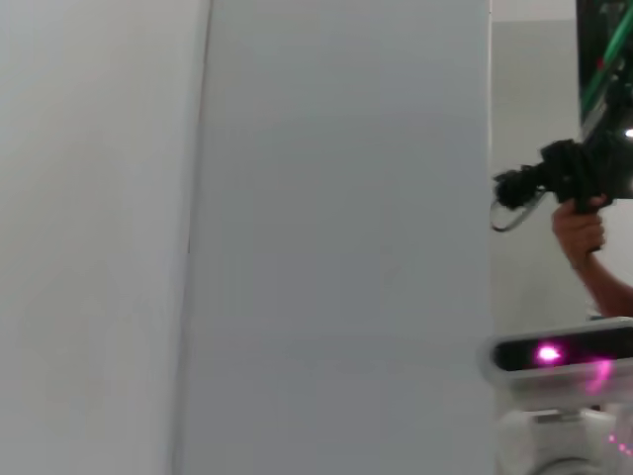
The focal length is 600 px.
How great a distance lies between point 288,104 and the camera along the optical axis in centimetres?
82.4

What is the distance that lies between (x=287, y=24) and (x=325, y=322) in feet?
1.366

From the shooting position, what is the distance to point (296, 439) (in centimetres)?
74.2

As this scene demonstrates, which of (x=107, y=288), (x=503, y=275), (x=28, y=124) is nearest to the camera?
(x=28, y=124)

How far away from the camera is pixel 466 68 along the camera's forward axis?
31.41 inches

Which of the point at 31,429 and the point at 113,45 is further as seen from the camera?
the point at 113,45

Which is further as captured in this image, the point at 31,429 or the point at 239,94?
the point at 239,94

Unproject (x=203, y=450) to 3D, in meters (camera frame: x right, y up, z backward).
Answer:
(-0.133, -0.263, -0.758)

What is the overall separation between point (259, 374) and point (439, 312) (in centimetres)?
23.9

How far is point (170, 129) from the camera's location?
2.475 feet

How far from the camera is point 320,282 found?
77.4cm

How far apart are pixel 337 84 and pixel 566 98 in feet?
4.667

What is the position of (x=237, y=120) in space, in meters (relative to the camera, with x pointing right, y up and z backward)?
(-0.099, 0.165, -0.831)

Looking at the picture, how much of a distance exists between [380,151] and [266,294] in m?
0.239

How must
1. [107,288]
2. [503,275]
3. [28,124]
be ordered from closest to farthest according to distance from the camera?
[28,124] < [107,288] < [503,275]

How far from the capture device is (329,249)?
780 millimetres

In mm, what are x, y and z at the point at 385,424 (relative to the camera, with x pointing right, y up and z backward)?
(91, -222, -730)

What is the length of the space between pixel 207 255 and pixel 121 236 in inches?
6.95

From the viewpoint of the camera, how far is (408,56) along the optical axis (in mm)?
810

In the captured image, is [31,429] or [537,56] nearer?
[31,429]

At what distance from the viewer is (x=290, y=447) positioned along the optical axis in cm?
74.2

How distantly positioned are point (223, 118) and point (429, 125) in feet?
0.922

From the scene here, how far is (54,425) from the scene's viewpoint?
0.535 metres
